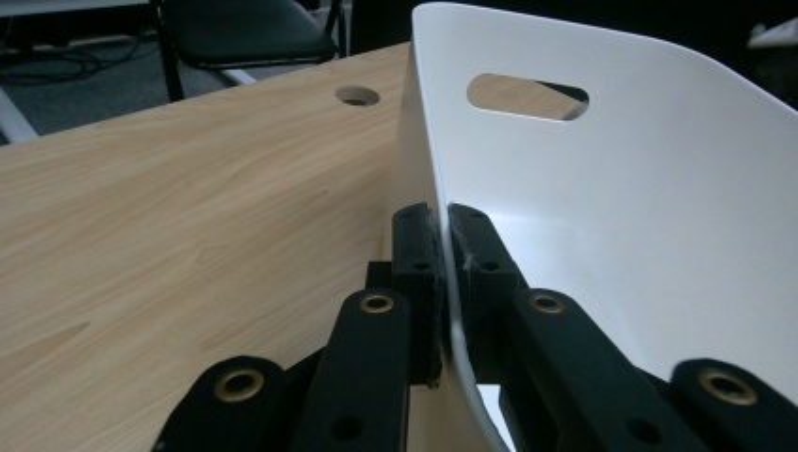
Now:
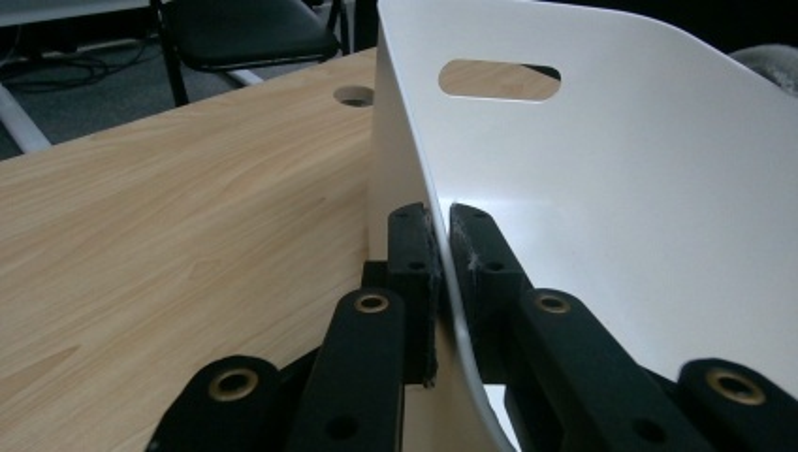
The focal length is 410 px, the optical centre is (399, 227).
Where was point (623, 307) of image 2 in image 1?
[612, 300]
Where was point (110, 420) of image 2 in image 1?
[121, 393]
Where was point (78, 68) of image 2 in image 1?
[69, 63]
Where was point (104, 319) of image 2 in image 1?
[114, 298]
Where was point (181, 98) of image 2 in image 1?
[177, 95]
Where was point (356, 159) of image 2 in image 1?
[358, 155]
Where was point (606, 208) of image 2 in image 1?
[597, 207]
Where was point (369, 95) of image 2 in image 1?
[370, 96]
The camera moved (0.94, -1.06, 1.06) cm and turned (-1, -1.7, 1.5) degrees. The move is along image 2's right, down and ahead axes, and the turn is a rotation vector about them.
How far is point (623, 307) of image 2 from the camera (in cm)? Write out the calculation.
In image 1: (612, 300)
Lens distortion: small
With the camera's turn undone = (612, 300) rotated by (1, 1.7, -1.5) degrees = (629, 288)
Shift in y = 288 − 307 = -19 px
Pixels from centre = 288 − 227 = 61 px
Depth = (focal length × move down − pixels from centre × move ahead) ÷ shift = (410 × (-1.06) − 61 × 1.06) ÷ (-19) = (-434.6 − 64.66) ÷ (-19) = -499.26 ÷ (-19) = 26.3 cm
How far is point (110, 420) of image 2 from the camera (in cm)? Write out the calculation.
In image 1: (121, 393)
Lens distortion: small
With the camera's turn undone = (121, 393) rotated by (1, 1.7, -1.5) degrees = (144, 389)
Shift in x = 144 − 110 = 34 px
Pixels from centre = 144 − 399 = -255 px
Depth = (focal length × move right − pixels from centre × move ahead) ÷ shift = (410 × 0.94 − (-255) × 1.06) ÷ 34 = (385.4 − (-270.3)) ÷ 34 = 655.7 ÷ 34 = 19.3 cm
